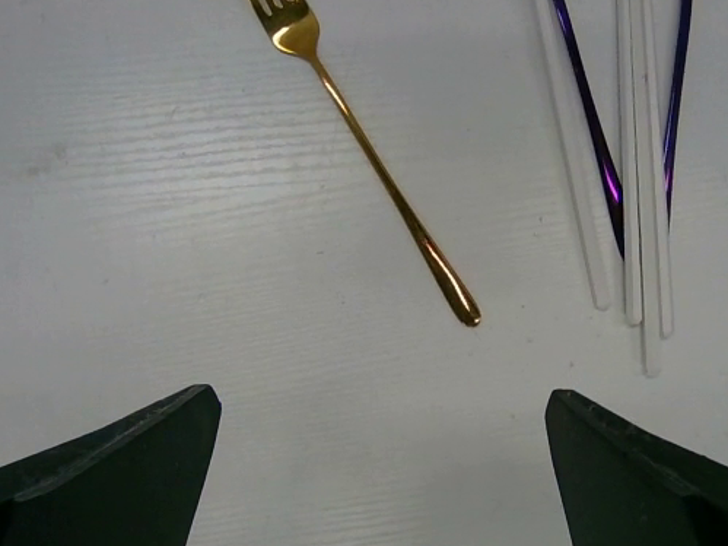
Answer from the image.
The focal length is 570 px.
How far away along the pointing direction is the dark purple utensil near (604, 161) from the gripper fingertips in mm? Answer in JSON.
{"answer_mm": 164}
Say whether the arm needs to shift left or right to align with the dark purple utensil near (604, 161). Answer in JSON.
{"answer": "right"}
does the tool need to go right to center on the gold fork near (289, 22)
Answer in JSON.
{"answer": false}
